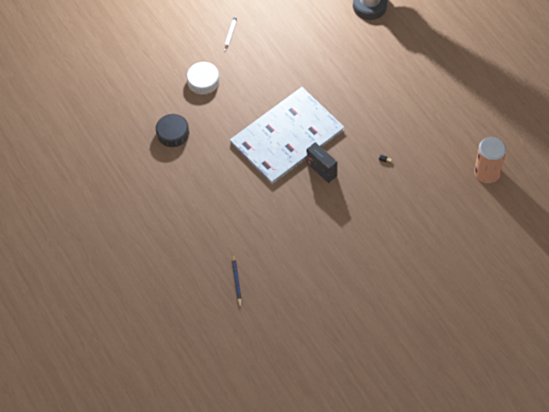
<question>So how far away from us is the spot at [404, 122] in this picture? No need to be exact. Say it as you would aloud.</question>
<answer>eleven feet</answer>
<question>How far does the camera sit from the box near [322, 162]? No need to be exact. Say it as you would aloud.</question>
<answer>ten feet</answer>
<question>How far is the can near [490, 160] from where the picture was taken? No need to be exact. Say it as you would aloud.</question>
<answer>ten feet</answer>
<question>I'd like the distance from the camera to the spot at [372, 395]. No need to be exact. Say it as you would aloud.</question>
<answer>ten feet</answer>
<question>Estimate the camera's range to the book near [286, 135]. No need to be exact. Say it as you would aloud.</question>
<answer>eleven feet</answer>
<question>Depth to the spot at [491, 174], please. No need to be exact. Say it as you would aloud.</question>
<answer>ten feet</answer>
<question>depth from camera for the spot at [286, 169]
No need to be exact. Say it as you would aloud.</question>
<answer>eleven feet</answer>
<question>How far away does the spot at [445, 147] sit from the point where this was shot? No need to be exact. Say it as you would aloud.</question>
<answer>eleven feet</answer>
